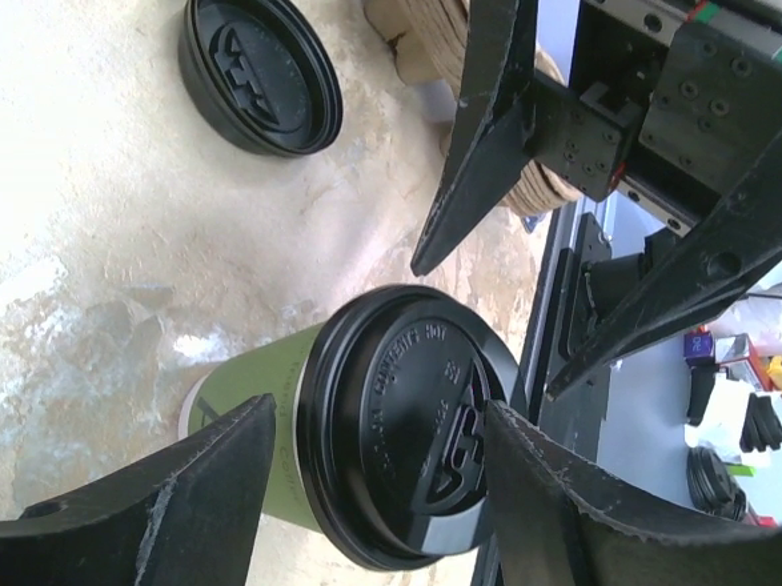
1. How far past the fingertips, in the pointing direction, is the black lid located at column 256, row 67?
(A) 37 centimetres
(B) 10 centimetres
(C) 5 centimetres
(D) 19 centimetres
(D)
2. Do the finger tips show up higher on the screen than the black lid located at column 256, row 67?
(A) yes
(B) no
(B)
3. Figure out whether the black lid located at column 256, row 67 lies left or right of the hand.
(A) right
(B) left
(B)
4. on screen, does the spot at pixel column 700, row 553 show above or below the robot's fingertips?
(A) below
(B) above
(A)
